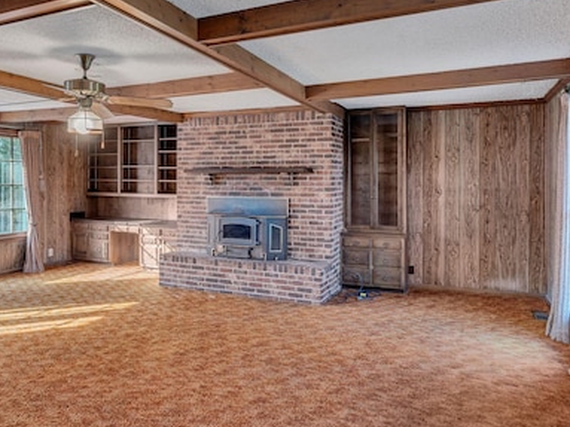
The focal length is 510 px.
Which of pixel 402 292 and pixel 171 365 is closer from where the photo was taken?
pixel 171 365

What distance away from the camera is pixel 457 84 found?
482cm

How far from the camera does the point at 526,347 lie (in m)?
4.53

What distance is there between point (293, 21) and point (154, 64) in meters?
1.77

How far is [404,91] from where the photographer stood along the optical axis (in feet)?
16.5

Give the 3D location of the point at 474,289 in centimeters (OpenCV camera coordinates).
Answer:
(243, 99, 670)

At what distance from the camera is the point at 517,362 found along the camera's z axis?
413 cm

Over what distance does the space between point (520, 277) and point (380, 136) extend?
2.52m

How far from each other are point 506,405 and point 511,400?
0.09m

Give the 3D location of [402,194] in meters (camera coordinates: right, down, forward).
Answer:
(1.54, -0.25, 6.80)

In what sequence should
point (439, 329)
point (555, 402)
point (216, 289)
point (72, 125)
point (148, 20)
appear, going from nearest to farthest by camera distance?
point (148, 20) < point (555, 402) < point (72, 125) < point (439, 329) < point (216, 289)

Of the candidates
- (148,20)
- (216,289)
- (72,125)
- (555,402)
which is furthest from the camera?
(216,289)

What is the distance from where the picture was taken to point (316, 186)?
6.54 metres

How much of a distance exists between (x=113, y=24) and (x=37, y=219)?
5651mm

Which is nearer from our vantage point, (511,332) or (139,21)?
(139,21)

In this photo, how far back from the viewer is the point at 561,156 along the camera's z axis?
182 inches

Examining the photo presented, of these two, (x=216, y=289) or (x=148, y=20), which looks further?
(x=216, y=289)

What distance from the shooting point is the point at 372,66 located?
453 cm

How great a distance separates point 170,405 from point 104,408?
408 mm

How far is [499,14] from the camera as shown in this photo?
3.27 metres

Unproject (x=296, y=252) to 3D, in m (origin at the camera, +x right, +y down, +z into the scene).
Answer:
(0.14, 0.51, 6.63)

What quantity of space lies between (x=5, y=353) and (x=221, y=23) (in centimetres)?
316

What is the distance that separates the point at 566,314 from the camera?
468 cm
